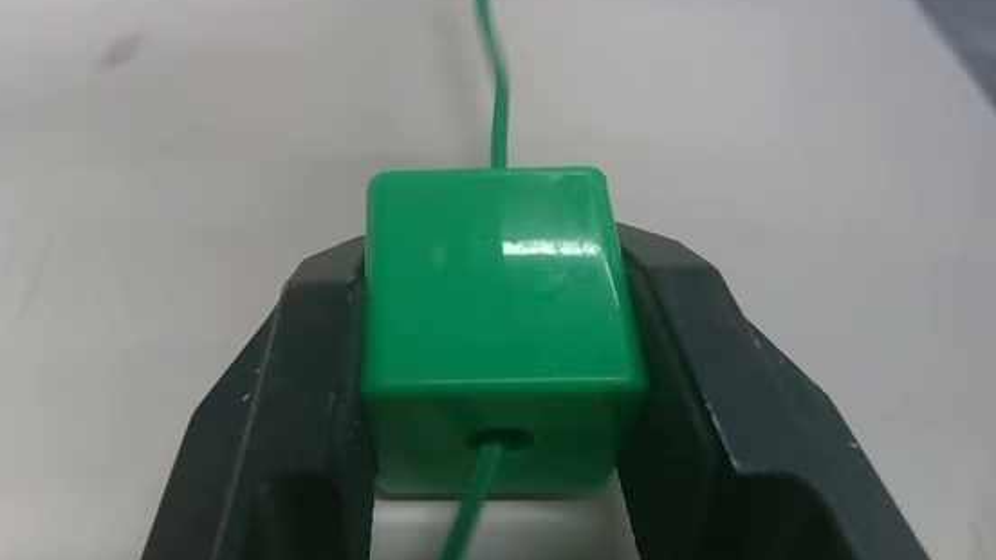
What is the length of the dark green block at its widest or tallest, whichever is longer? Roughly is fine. around 39 mm
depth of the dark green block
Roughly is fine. around 74 mm
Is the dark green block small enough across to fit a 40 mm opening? yes
